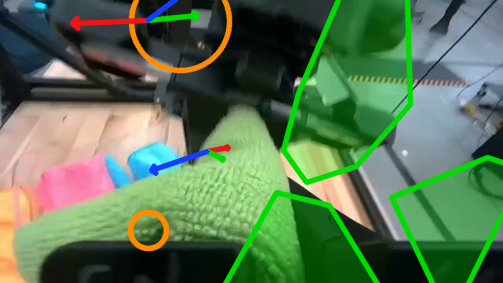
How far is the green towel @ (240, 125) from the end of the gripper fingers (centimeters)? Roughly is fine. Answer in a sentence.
Measured from the fingertips, the green towel @ (240, 125) is 3 cm away.
